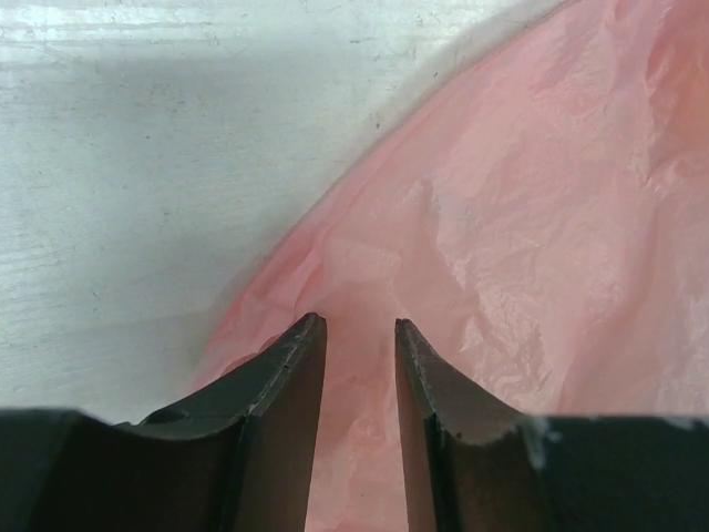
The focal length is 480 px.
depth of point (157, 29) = 128 mm
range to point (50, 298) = 136 mm
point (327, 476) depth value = 160 mm
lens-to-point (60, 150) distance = 127 mm
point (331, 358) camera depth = 156 mm
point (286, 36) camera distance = 141 mm
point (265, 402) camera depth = 81 mm
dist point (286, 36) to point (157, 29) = 35 mm
